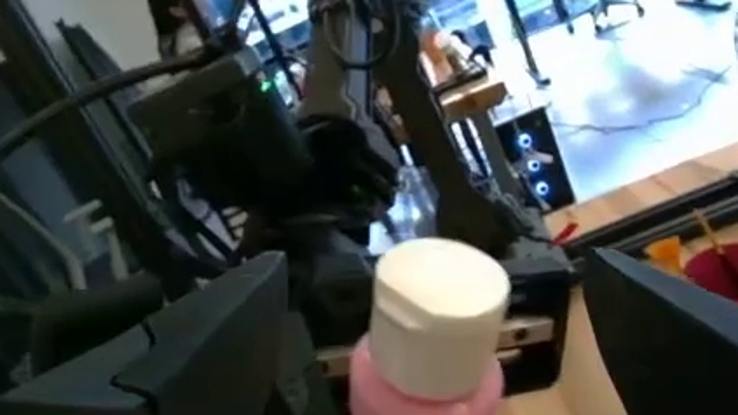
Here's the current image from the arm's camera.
how wide would u say the white cap is
Answer in mm. A rough figure will do.
Answer: 24 millimeters.
